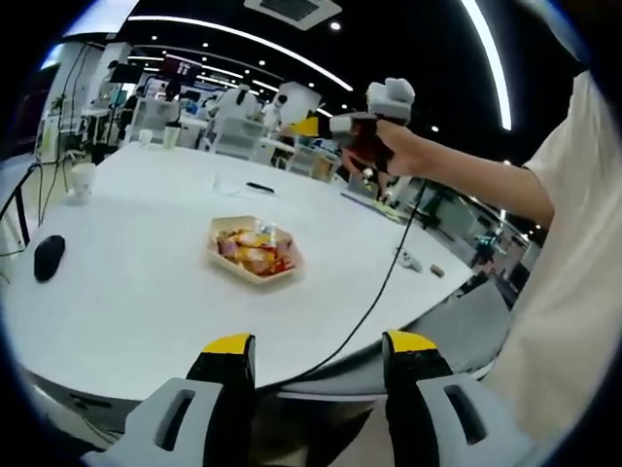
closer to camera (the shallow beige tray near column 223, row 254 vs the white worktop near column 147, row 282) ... the white worktop
